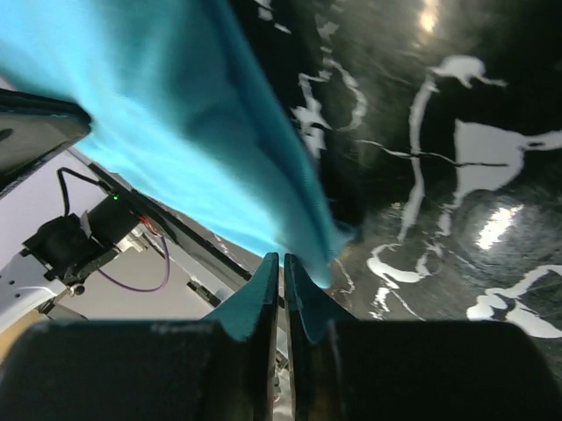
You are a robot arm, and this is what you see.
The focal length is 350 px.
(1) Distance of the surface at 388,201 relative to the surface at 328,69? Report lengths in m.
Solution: 0.043
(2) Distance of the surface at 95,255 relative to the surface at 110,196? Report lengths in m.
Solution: 0.091
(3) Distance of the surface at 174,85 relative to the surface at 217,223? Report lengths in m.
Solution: 0.084
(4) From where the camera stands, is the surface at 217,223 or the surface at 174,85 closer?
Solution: surface at 174,85
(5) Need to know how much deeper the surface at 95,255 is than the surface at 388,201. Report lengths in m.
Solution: 0.383
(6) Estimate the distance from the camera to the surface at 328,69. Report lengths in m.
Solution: 0.080
